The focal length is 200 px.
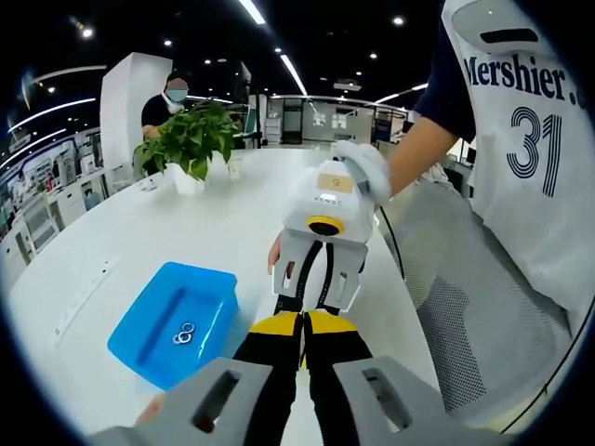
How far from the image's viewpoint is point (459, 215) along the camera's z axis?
26.1cm

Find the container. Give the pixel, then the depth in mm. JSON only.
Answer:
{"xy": [150, 325], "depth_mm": 178}

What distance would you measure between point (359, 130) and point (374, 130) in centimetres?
47.7

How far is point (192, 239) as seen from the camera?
388mm

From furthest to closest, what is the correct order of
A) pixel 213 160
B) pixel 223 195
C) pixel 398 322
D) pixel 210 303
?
1. pixel 213 160
2. pixel 223 195
3. pixel 210 303
4. pixel 398 322

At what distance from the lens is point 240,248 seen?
371 millimetres

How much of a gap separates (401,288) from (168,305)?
365 mm

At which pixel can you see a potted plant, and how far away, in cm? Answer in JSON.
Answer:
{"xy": [191, 139], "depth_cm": 48.6}

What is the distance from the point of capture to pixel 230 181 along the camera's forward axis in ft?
2.508

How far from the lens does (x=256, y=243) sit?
0.388 meters

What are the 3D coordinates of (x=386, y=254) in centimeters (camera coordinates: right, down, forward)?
(17.5, 6.0, 36.7)

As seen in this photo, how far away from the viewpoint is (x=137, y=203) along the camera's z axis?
55.9 cm

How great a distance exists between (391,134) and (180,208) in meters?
6.320

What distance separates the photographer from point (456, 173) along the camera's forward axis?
273.9 cm

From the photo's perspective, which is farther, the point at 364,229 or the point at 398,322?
the point at 398,322

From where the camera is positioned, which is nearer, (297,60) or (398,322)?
(398,322)

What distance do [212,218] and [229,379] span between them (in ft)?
1.570

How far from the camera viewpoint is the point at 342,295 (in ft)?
0.555

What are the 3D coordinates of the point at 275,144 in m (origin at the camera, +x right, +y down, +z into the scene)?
(-0.752, -2.518, 5.787)

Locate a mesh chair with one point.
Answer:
[465,325]
